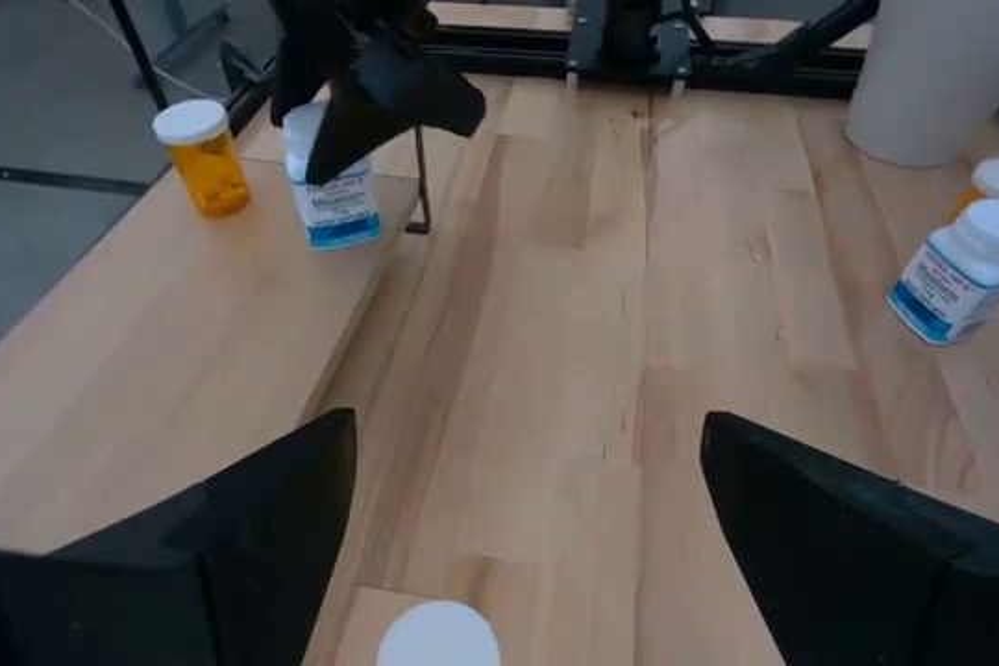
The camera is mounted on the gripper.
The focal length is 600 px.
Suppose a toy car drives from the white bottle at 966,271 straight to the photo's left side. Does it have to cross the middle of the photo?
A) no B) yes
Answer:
B
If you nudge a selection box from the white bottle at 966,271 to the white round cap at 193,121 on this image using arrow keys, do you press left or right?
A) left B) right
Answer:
A
